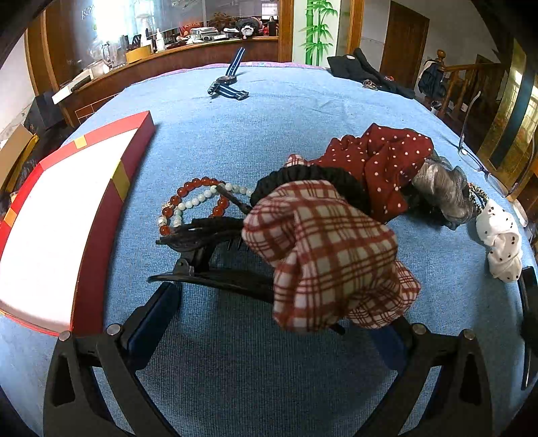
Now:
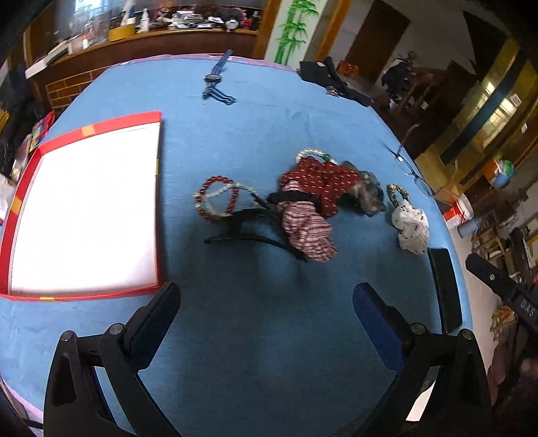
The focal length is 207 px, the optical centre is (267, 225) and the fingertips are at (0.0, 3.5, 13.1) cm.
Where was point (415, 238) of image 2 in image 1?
[513, 258]
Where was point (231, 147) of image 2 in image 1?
[236, 143]
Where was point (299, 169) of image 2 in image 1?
[329, 150]
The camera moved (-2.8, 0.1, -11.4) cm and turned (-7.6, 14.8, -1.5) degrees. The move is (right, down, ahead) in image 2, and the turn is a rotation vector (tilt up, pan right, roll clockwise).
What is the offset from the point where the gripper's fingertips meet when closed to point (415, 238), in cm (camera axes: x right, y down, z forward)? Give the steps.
Match in image 1: (513, 258)
Lens distortion: too large to triangulate
Estimated depth ≈ 25.4 cm
Right of the camera ≈ 22.4 cm
Down from the camera ≈ 2.1 cm
From the fingertips = (right, down, depth) - fingertips = (22.4, 2.1, 25.4) - (0.0, 3.5, 13.1) = (22.4, -1.4, 12.3) cm
Between the fingers? no
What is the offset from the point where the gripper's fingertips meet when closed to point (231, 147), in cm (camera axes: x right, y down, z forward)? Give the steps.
Match in image 1: (236, 143)
Lens distortion: small
With the camera's turn undone = (236, 143) rotated by (7.6, -14.8, 1.5) degrees = (176, 99)
Parallax in x = 176 - 231 = -55 px
Pixels from centre = 176 - 267 = -91 px
Depth = (focal length × move right - pixels from centre × move ahead) / parallax = (207 × (-2.8) - (-91) × (-11.4)) / (-55) = (-579.6 - 1037.4) / (-55) = -1617 / (-55) = 29.4 cm
Right of the camera ≈ -5.4 cm
Down from the camera ≈ -11.7 cm
From the fingertips = (right, down, depth) - fingertips = (-5.4, -11.7, 29.4) - (0.0, 3.5, 13.1) = (-5.4, -15.2, 16.3) cm
Between the fingers? no
